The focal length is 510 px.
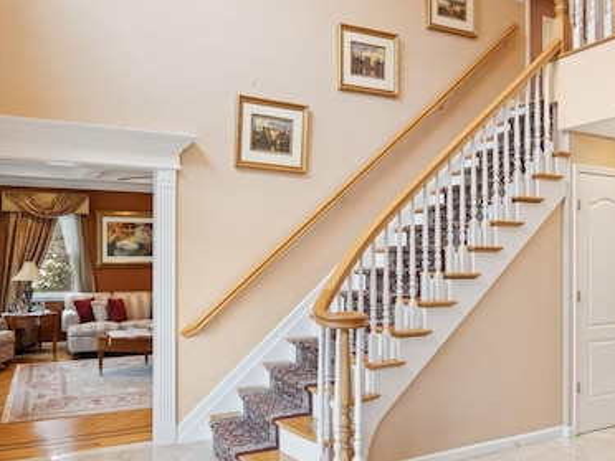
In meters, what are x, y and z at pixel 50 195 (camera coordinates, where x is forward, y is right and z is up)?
(7.56, -4.06, 0.55)

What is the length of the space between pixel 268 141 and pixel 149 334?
117 inches

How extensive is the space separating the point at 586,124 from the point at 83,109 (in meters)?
3.73

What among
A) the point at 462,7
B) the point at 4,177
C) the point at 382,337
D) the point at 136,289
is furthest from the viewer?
the point at 136,289

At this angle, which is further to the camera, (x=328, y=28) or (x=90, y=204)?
(x=90, y=204)

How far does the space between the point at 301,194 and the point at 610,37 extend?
249 cm

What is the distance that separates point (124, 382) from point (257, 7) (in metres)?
4.06

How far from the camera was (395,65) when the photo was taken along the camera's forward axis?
16.2 feet

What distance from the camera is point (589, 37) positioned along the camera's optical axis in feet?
14.0

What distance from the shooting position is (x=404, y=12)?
5.01m

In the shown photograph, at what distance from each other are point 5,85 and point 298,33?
93.4 inches

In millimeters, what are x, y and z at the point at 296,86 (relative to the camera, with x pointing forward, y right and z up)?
(4393, -115, 1219)

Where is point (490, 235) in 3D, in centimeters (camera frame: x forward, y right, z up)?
(386, 127, -4)

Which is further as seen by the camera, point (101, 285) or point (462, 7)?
point (101, 285)

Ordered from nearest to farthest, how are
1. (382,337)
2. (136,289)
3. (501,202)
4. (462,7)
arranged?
(382,337) < (501,202) < (462,7) < (136,289)

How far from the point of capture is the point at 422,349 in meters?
3.41

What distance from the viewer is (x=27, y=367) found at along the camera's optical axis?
5.95 metres

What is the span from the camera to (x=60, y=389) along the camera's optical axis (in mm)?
5048

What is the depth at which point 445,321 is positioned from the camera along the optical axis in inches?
139

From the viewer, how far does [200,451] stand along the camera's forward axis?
3552 mm

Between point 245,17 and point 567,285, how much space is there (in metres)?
3.30

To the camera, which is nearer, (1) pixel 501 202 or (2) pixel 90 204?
(1) pixel 501 202

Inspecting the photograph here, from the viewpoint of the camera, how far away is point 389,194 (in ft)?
15.9
